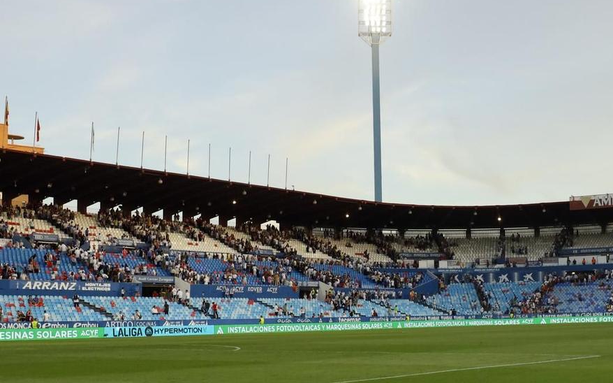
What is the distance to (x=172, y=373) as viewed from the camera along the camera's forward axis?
66.4 ft

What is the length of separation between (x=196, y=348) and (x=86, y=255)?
1315 inches

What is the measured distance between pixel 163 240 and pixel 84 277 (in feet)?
43.1

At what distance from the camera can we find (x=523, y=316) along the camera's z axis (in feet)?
242

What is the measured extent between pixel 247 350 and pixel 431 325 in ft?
118

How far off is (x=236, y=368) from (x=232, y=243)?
58356 millimetres

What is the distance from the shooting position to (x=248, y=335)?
159ft

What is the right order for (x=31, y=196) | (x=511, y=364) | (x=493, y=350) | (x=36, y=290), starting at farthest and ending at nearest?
(x=31, y=196) → (x=36, y=290) → (x=493, y=350) → (x=511, y=364)

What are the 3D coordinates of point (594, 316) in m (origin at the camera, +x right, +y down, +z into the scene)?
(25.23, 10.96, 70.59)

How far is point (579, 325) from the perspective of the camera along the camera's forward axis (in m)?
55.6

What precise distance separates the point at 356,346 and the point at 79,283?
3058 centimetres

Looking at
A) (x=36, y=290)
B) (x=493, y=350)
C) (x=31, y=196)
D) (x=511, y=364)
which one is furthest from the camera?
(x=31, y=196)

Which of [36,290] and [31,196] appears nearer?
[36,290]

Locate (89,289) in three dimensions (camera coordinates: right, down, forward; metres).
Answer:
(-14.11, 6.63, 57.99)

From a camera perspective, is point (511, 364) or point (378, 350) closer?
point (511, 364)

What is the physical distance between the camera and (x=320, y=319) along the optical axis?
62.7 meters

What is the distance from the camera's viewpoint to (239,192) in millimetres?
78970

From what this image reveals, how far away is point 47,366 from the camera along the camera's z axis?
927 inches

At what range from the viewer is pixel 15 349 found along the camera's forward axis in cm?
3520

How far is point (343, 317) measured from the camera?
66.2 meters

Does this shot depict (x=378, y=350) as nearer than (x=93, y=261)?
Yes

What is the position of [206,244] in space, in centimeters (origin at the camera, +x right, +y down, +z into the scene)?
(-875, 486, 7730)

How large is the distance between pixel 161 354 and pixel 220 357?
3020mm
